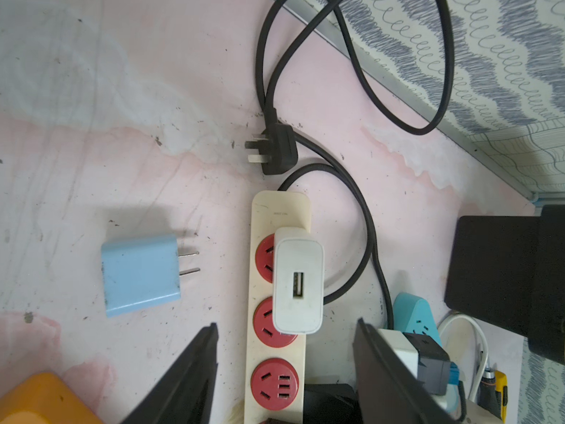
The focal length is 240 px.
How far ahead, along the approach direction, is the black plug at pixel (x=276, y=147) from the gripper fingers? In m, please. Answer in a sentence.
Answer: Counting only the direction the gripper points, the black plug at pixel (x=276, y=147) is ahead of the jaw tips by 0.125 meters.
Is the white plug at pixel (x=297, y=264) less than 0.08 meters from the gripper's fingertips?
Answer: Yes
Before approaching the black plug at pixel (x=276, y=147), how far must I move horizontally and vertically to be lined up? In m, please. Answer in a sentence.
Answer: In the wrist camera view, aligning the jaws with the black plug at pixel (x=276, y=147) takes a move of 0.009 meters to the left and 0.039 meters up.
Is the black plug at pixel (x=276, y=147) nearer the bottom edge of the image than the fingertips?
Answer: No.
